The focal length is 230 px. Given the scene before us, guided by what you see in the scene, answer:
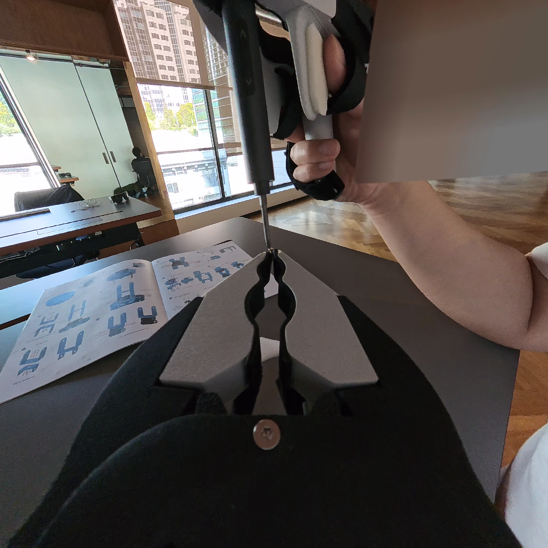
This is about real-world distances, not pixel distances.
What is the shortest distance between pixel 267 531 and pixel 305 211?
4.616 meters

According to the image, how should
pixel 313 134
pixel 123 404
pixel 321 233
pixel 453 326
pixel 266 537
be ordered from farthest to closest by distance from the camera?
1. pixel 321 233
2. pixel 453 326
3. pixel 313 134
4. pixel 123 404
5. pixel 266 537

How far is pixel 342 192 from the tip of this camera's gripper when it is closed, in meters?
0.108

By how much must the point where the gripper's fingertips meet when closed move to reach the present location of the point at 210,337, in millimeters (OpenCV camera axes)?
(-21, 36, -75)

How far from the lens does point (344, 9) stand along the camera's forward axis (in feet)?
0.425

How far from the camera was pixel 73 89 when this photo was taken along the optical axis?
2085 millimetres

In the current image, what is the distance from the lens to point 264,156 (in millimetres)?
122

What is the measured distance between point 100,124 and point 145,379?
123.95 inches

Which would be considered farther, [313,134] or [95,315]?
[95,315]

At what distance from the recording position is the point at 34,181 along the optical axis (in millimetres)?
2486

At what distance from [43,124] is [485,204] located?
622.2 centimetres

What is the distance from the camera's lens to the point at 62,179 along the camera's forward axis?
7.484ft

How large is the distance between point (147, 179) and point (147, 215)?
1.789m

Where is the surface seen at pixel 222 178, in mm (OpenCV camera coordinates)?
(-893, -1650, 3986)

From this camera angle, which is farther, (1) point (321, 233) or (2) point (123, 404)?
(1) point (321, 233)

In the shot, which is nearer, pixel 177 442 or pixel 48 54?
pixel 177 442

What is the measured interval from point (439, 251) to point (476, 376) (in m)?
0.150

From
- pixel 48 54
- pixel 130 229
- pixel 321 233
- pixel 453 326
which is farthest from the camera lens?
pixel 321 233

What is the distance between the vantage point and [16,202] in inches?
80.71

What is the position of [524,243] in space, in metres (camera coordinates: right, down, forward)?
(3.006, -0.362, 2.763)

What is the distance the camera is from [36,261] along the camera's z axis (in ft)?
3.427

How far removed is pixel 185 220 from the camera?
132.38 inches

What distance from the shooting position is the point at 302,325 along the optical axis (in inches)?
3.23

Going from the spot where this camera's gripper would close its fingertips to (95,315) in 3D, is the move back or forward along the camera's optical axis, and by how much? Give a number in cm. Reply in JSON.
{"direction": "forward", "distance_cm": 22.3}

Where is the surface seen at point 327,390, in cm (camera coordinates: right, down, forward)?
(1.5, 3.2, 6.3)

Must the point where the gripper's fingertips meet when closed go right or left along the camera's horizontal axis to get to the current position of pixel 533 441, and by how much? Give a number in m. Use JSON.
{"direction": "right", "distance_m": 0.213}

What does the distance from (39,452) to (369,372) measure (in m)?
0.325
